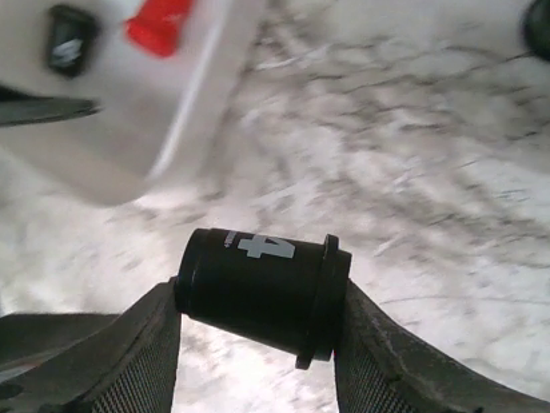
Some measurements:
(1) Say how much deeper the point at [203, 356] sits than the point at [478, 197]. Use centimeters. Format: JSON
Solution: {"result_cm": 5.7}
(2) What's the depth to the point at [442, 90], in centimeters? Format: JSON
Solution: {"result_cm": 29.3}
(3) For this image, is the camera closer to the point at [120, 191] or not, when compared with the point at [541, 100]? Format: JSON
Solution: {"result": false}
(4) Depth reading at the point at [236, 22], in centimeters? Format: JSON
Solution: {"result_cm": 28.7}
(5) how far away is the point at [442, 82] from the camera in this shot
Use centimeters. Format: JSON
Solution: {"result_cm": 29.3}
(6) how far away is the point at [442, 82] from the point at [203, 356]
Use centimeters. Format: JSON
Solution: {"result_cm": 22.2}
